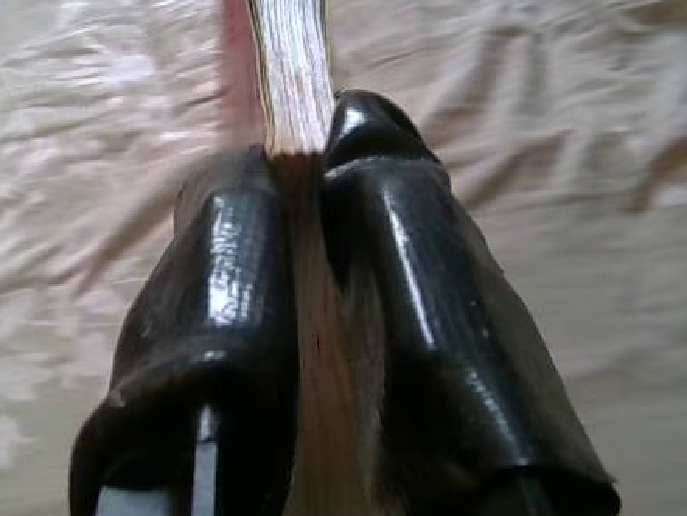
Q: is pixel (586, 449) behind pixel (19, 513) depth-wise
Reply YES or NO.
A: NO
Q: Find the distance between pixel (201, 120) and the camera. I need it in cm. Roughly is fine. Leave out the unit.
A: 43
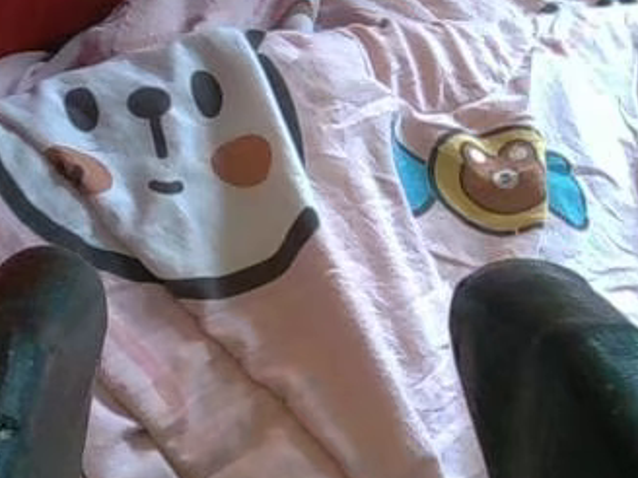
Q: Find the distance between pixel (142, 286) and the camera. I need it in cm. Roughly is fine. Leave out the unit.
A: 34
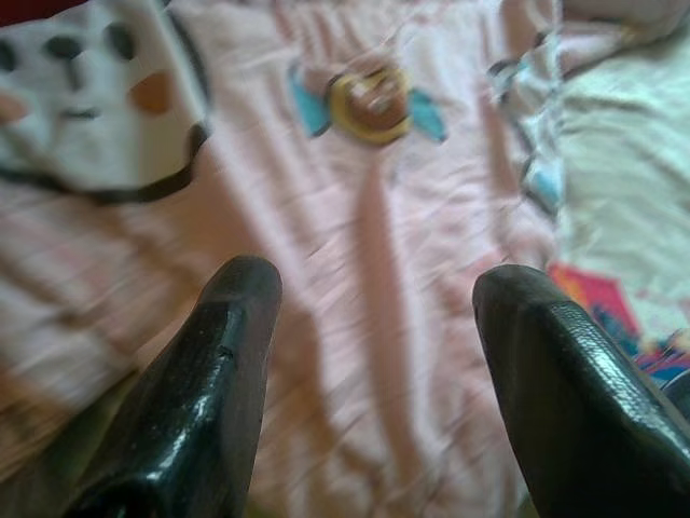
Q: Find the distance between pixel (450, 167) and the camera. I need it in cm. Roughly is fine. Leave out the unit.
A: 32
